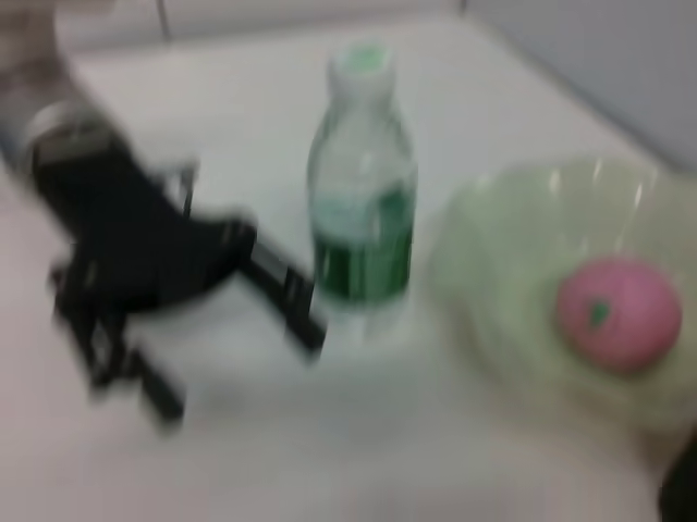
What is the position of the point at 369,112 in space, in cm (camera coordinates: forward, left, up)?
(31.6, -0.7, 7.2)

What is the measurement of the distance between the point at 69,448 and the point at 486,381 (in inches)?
8.93

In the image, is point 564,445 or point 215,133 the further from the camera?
point 215,133

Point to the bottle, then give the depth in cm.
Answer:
(362, 232), 34.3 cm

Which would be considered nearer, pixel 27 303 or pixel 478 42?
pixel 27 303

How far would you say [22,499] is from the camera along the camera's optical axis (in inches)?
12.72

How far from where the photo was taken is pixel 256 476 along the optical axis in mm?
333

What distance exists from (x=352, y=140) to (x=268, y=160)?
24.6 centimetres

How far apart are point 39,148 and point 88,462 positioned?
15.9 cm

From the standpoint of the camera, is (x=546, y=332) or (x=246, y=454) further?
(x=546, y=332)

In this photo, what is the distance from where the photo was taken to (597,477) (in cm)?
33.3

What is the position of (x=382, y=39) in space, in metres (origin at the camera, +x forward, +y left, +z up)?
(0.751, -0.031, 0.253)

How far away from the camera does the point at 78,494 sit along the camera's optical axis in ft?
1.07

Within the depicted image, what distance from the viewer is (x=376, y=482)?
0.33 metres

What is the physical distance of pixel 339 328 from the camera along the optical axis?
1.322ft

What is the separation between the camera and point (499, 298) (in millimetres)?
419

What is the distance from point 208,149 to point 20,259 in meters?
0.18

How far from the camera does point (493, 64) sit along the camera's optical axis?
70.0cm
